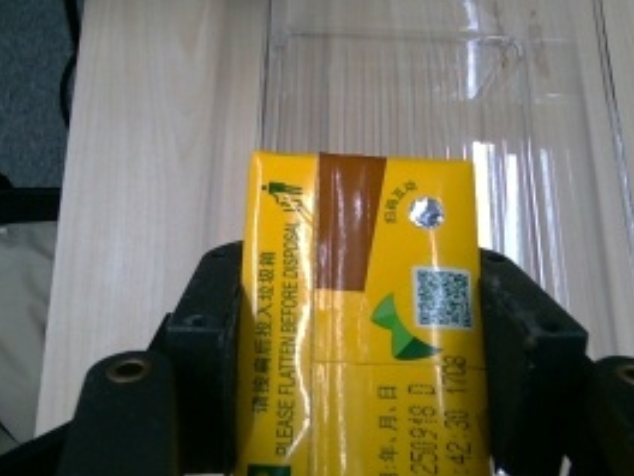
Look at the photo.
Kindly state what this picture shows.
The picture shows a yellow carton between the black jaws of a gripper, above a light wood-grain surface with a clear plastic object on it.

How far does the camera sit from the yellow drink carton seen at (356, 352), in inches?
Approximately 2.9 in.

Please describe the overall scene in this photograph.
A yellow carton with brown and green markings, printed text and a QR code is positioned between two black gripper jaws. Beneath and behind it are a clear plastic object and a light wood-grain surface. A dark grey floor is partly visible at the upper left.

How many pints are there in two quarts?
Four pints

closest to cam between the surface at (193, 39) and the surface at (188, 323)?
The surface at (188, 323).

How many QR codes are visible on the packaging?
One

